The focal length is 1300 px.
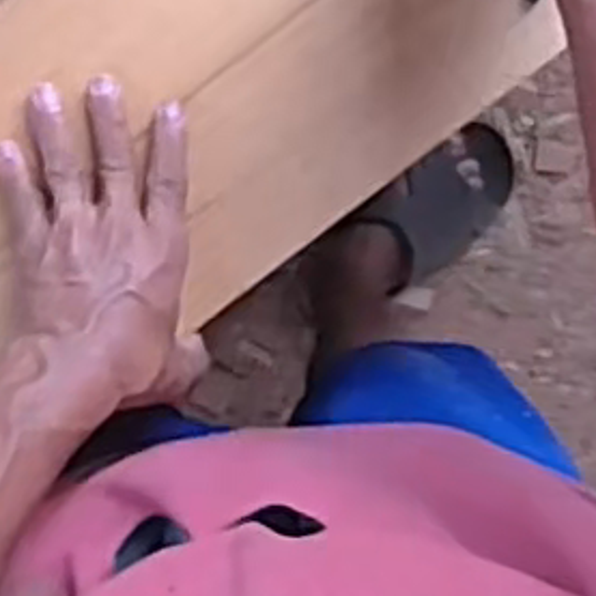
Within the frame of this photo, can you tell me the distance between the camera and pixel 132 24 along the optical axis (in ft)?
2.291

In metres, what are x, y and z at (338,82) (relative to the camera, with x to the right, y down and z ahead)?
(0.023, -0.118, 0.707)

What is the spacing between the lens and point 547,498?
0.706 metres

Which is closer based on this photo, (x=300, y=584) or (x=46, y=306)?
(x=300, y=584)

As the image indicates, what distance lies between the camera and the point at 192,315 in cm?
71.9

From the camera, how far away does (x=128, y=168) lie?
0.687 metres

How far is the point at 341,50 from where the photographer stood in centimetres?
70.2

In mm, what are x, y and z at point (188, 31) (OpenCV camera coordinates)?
(-60, -146, 698)

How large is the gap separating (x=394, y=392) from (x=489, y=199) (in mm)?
548

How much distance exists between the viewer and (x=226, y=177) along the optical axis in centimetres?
71.5

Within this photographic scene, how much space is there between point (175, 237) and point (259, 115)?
0.089 m

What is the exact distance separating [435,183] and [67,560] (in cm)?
82.1

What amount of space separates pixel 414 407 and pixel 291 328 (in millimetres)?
565

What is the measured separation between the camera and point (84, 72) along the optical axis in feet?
2.296

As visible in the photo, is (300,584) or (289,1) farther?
(289,1)

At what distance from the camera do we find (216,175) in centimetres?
71.4

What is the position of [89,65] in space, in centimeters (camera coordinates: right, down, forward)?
(-11.5, -12.8, 69.9)

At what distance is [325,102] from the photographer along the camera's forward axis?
709 millimetres

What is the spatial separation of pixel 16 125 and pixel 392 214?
0.670 meters

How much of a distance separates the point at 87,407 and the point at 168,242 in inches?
3.91
